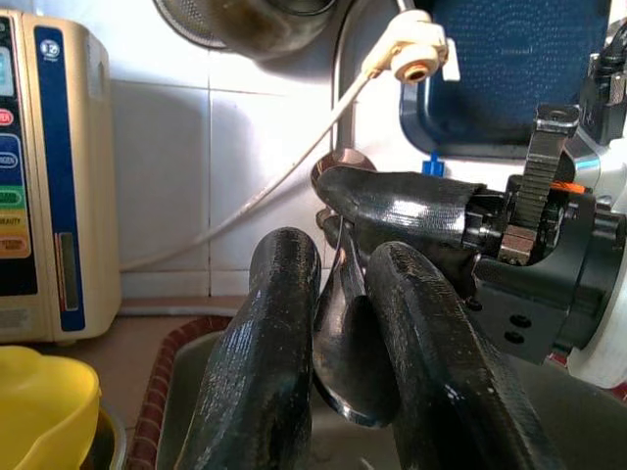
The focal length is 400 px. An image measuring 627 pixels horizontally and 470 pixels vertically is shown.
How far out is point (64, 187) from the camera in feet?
1.04

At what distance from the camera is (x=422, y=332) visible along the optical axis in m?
0.07

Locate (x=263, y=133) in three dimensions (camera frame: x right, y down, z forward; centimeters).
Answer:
(-6.8, -13.4, 51.9)

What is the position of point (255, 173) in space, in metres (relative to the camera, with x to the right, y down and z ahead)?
(-0.078, -0.081, 0.521)

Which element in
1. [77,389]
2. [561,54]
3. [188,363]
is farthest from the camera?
[561,54]

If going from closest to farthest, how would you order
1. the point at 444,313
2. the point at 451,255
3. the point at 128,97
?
the point at 444,313, the point at 451,255, the point at 128,97

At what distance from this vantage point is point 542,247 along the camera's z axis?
118 millimetres

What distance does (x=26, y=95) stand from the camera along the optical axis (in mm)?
302

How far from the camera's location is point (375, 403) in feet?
0.26

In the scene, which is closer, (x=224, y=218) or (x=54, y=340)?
(x=54, y=340)

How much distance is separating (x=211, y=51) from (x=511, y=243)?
1.578 feet

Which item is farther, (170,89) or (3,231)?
(170,89)

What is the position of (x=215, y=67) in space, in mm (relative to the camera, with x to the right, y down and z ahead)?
(-125, -213, 496)

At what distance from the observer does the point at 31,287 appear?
0.32m

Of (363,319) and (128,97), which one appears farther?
(128,97)

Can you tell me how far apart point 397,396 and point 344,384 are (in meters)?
0.01

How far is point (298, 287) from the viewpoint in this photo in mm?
74

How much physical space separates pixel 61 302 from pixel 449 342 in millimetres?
359

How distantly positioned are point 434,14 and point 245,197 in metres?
0.34

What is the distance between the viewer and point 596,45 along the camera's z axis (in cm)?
52.9

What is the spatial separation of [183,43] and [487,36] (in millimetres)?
390

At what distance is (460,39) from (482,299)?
0.50 metres

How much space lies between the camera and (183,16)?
1.507 feet
